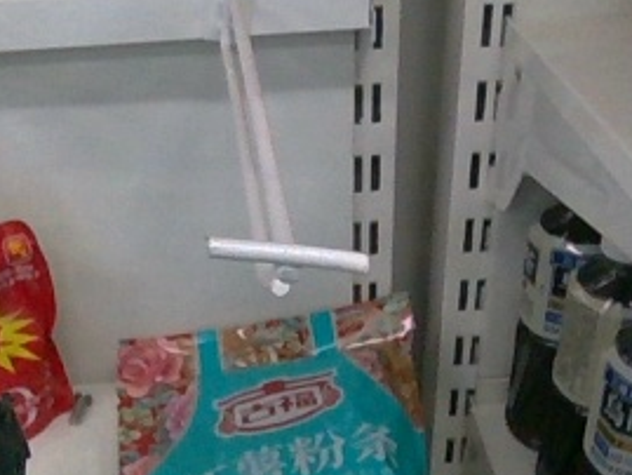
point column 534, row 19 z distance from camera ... 560 millimetres
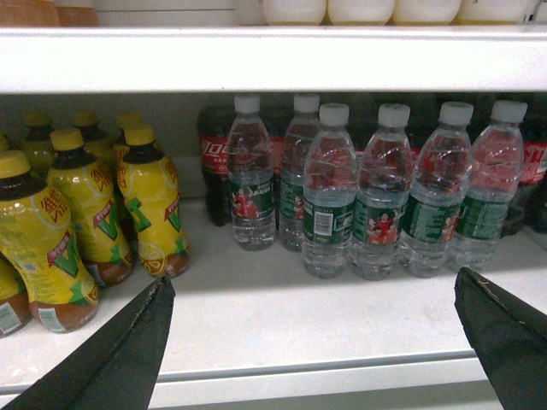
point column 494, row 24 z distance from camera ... 343 millimetres
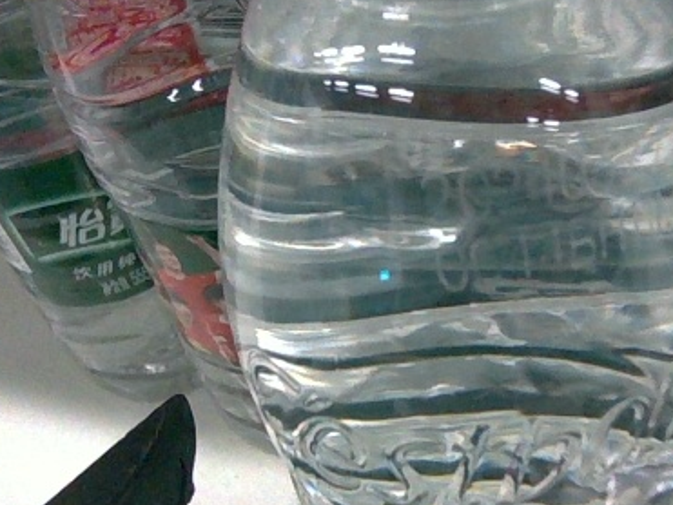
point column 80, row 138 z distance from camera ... 161 millimetres
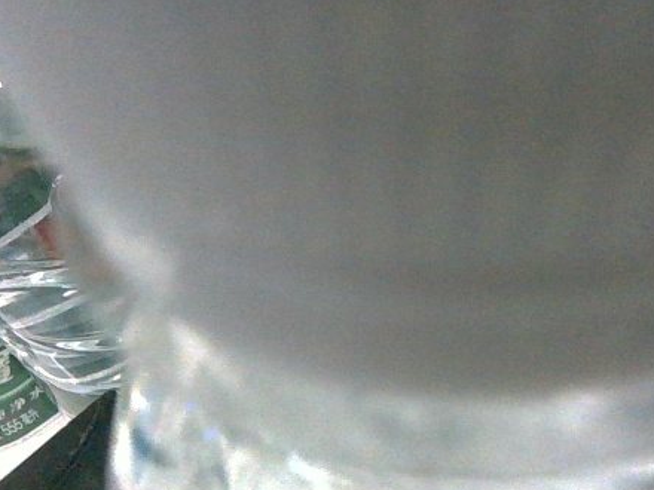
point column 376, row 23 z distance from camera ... 177 millimetres
